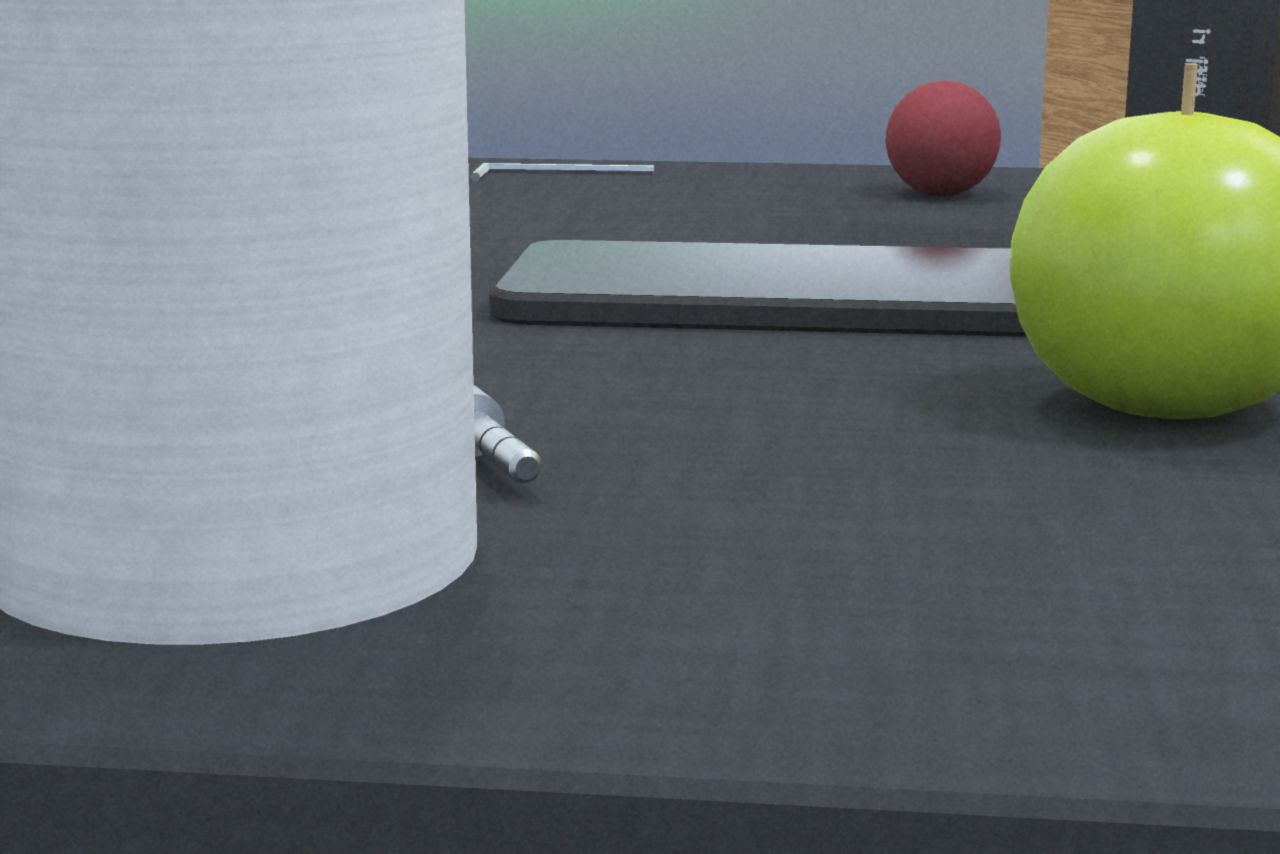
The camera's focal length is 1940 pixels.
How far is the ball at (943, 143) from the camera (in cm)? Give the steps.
Actual size ~ 3.9 cm
Endpoints: (943, 80), (943, 195)
Size in pixels = 195 - 80 = 115 px
Depth = focal length * actual size / size in pixels = 1940 * 3.9 / 115 = 65.8 cm
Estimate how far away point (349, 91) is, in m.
0.275
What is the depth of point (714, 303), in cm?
48.1
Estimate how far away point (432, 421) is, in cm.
30.0
